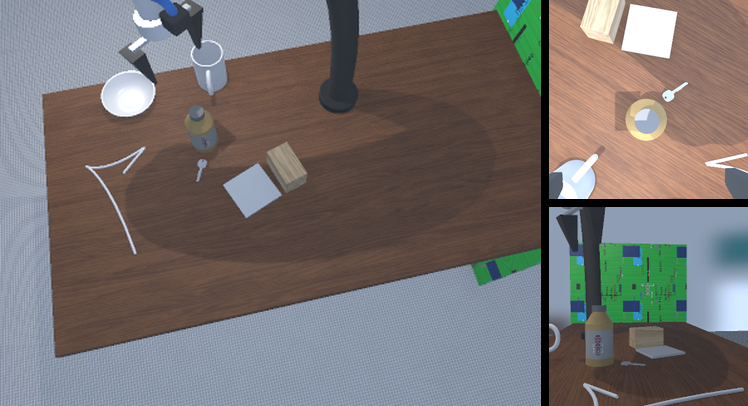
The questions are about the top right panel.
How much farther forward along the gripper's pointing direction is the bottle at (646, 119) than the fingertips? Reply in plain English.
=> Roughly 12.0 cm ahead of the tips.
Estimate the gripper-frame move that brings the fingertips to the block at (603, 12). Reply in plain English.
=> 6.4 cm left, 16.2 cm up and 22.0 cm forward, gripper frame.
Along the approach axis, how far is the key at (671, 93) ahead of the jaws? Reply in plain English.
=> Roughly 24.4 cm.
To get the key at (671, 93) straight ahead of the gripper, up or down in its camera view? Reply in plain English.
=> In the picture, up.
